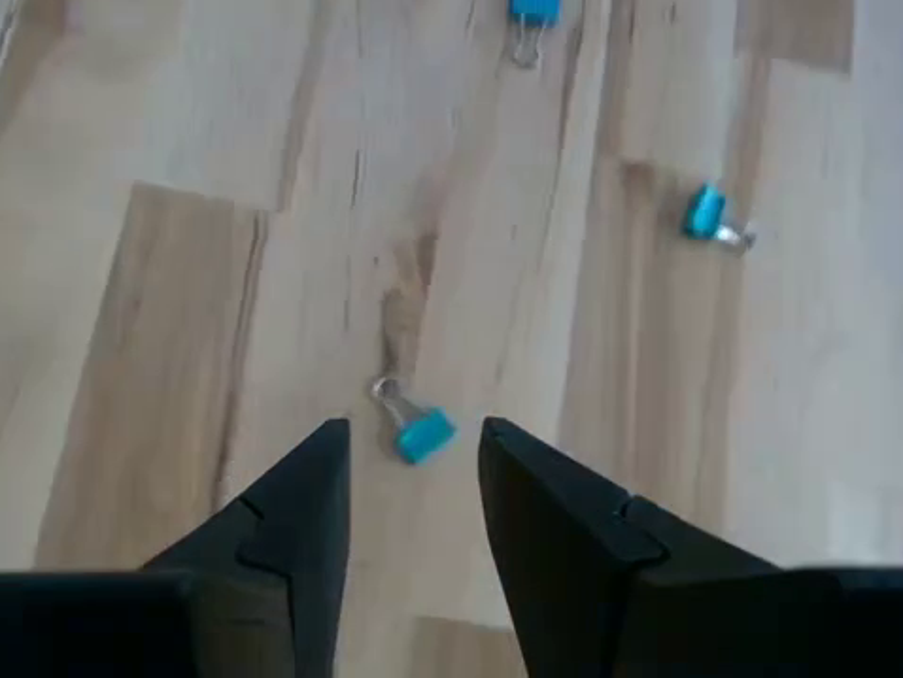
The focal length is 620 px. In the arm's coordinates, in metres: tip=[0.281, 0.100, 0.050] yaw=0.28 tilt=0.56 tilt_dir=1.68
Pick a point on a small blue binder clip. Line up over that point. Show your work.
Small blue binder clip: pixel (420, 431)
Spot straight below the gripper: (381, 449)
Offset right in the picture: about 0.011 m
Offset up in the picture: about 0.004 m
Picture right, in the arm's axes = (cos(yaw), sin(yaw)) = (cos(0.28), sin(0.28)) = (0.961, 0.276)
Picture up, in the arm's axes = (-sin(yaw), cos(yaw)) = (-0.276, 0.961)
Move = offset right * picture right + offset up * picture up = 0.011 * (0.961, 0.276) + 0.004 * (-0.276, 0.961) = (0.009, 0.007) m
Goal = tip + move = (0.281, 0.100) + (0.009, 0.007) = (0.290, 0.107) m
Length of the move = sqrt(0.009^2 + 0.007^2) = 0.011 m
Lined up to begin with (within 0.02 m)? 0.011 < 0.02, so yes
